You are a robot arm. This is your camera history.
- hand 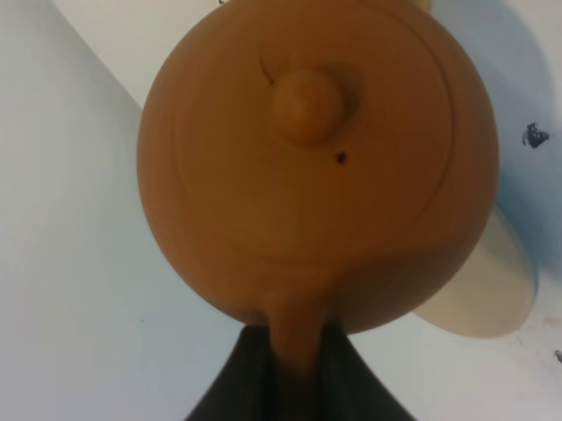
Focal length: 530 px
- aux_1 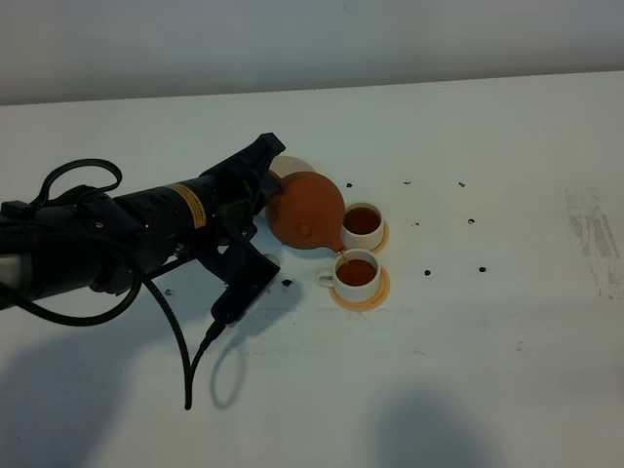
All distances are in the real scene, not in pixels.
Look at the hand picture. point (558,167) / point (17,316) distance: 15 inches
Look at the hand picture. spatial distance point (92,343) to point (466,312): 12 inches
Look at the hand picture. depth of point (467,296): 11 inches
